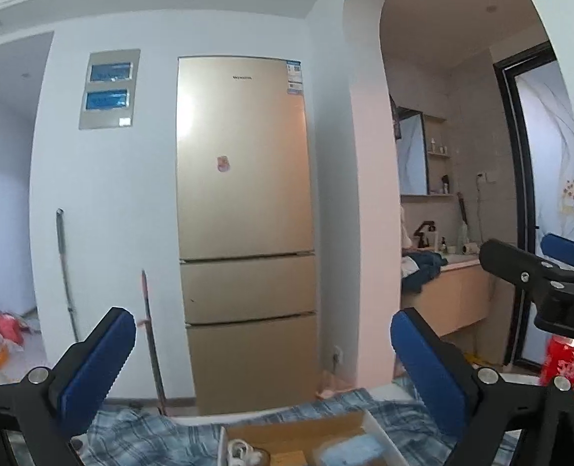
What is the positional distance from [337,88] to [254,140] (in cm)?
64.1

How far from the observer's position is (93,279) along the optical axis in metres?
1.43

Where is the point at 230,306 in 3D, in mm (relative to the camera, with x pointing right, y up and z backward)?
(-215, -283, -1141)

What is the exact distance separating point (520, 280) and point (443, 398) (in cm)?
9.6

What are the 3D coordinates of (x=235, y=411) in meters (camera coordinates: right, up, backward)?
(-0.208, -0.779, -1.159)

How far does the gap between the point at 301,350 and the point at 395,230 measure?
2.363 ft

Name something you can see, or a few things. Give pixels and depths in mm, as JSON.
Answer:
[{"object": "gold fridge", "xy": [245, 233], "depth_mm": 1151}, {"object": "blue plaid shirt", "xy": [145, 456], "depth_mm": 330}, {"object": "open cardboard box", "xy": [293, 431], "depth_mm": 431}]

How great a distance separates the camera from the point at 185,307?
1.09 metres

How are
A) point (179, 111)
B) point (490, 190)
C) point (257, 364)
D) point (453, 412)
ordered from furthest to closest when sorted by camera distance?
point (490, 190) > point (257, 364) > point (179, 111) > point (453, 412)

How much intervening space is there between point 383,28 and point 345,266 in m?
1.55

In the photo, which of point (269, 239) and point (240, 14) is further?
point (240, 14)

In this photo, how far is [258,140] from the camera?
1158 mm

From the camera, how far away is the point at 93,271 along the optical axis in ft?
4.68

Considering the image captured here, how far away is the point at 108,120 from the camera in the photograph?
4.658 feet

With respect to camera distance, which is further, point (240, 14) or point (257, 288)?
point (240, 14)

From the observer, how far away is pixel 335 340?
163.1 centimetres

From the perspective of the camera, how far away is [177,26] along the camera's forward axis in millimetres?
1510

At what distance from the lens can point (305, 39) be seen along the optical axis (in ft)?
5.81
